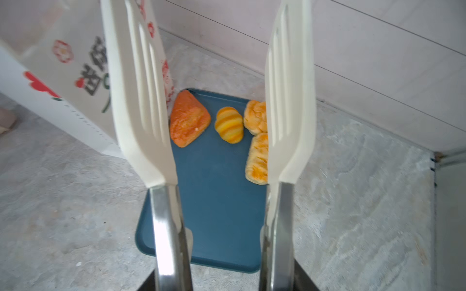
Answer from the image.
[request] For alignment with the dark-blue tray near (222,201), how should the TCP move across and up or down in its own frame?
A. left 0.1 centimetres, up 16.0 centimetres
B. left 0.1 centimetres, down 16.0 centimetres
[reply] B.
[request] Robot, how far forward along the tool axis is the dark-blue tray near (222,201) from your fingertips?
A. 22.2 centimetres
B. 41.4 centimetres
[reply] A.
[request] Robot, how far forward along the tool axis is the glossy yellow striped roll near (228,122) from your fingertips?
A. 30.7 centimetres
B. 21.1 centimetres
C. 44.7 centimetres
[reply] A.
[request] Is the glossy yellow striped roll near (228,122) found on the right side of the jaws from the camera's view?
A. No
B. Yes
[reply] B.
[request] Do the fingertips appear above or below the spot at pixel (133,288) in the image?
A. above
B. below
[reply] A.
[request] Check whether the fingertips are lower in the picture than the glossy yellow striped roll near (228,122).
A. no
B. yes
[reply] B.
